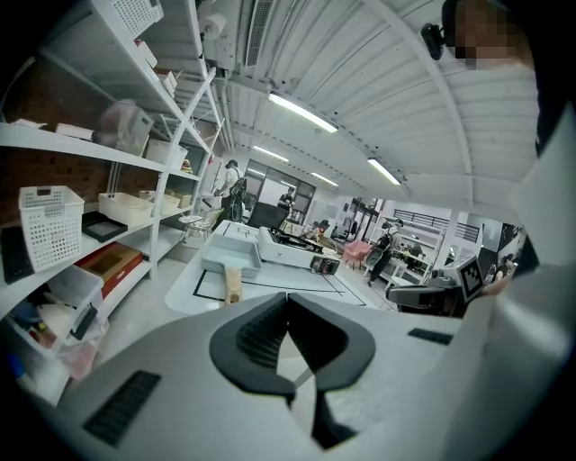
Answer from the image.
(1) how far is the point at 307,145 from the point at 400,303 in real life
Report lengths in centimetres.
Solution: 430.3 centimetres
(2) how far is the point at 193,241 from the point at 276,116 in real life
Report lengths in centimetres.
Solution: 316.6 centimetres
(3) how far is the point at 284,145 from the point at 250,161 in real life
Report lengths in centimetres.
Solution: 154.4 centimetres
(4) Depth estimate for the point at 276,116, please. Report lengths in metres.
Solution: 2.602 metres
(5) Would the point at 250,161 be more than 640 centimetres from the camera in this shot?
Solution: no
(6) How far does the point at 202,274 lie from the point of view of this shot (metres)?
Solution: 0.286 metres
